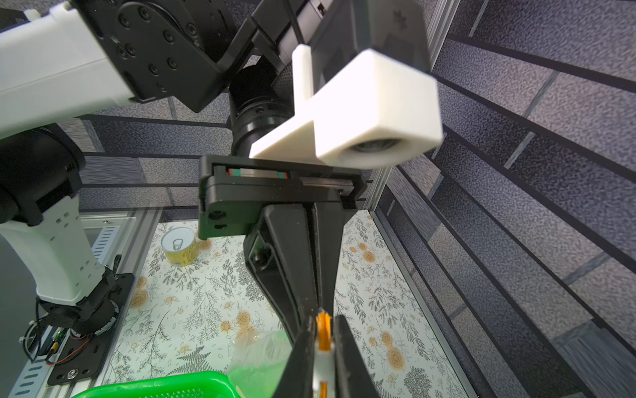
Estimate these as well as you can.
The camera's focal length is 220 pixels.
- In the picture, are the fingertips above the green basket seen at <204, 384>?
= yes
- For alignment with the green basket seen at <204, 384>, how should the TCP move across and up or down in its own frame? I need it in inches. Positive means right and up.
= [-7.4, -12.4]
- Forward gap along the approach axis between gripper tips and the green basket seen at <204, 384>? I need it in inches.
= 5.2
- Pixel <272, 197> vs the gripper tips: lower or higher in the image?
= higher
